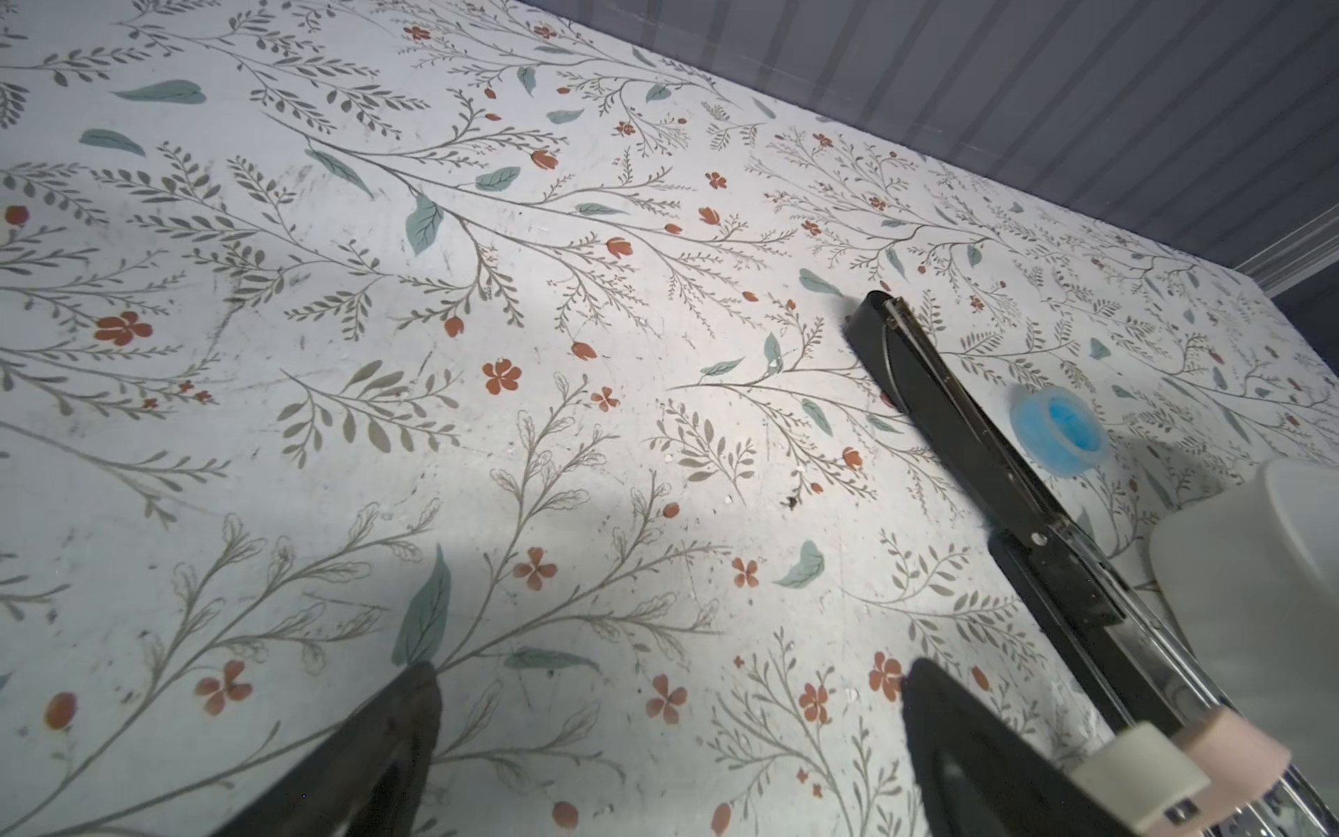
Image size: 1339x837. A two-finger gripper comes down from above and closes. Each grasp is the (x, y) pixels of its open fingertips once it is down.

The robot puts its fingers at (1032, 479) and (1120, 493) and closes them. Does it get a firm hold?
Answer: No

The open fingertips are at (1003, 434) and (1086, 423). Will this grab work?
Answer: Yes

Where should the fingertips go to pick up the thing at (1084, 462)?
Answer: [[1013, 386], [1094, 490]]

